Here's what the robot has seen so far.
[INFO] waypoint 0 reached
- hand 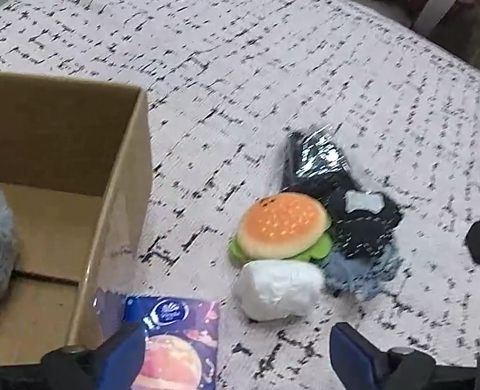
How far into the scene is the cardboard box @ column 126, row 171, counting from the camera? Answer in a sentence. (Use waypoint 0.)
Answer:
It's 18.3 centimeters away.
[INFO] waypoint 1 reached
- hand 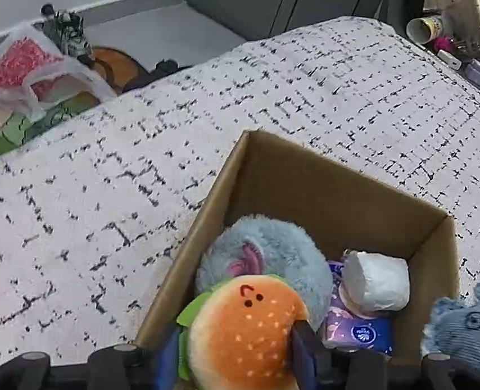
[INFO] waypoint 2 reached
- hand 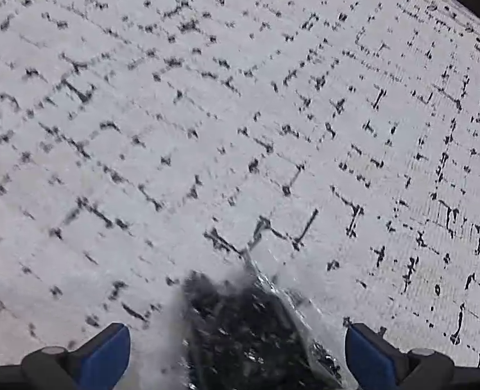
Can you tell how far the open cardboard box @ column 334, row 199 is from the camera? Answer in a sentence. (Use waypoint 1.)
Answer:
Its depth is about 28.0 centimeters.
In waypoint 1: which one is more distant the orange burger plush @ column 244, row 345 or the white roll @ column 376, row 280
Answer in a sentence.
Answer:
I think the white roll.
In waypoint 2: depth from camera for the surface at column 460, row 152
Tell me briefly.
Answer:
Around 27.0 centimeters.
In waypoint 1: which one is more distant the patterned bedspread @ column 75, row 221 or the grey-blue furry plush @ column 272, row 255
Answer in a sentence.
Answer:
The more distant is the patterned bedspread.
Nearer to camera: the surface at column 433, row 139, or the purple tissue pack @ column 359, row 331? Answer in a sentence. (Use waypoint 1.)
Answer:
The purple tissue pack @ column 359, row 331 is closer.
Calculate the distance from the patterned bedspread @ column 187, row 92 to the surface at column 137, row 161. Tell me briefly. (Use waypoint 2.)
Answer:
About 5.7 centimeters apart.
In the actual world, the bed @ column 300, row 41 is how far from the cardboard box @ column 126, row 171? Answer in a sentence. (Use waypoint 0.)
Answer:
I get 36.9 centimeters.
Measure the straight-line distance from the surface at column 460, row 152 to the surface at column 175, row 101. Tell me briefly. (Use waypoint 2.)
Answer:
Around 19.9 centimeters.
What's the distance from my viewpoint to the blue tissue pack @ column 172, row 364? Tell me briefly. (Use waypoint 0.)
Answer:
19.0 centimeters, roughly.
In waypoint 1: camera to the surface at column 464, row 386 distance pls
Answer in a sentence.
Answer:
I'd estimate 7.8 centimeters.
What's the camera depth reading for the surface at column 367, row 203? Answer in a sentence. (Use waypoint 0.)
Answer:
The camera is 26.7 centimeters from the surface at column 367, row 203.
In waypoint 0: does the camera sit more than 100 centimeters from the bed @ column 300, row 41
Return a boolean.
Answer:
False
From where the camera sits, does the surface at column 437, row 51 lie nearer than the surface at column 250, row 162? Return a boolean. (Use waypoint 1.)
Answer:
False
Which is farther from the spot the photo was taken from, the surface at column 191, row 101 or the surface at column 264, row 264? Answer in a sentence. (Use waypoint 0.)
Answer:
The surface at column 191, row 101 is more distant.
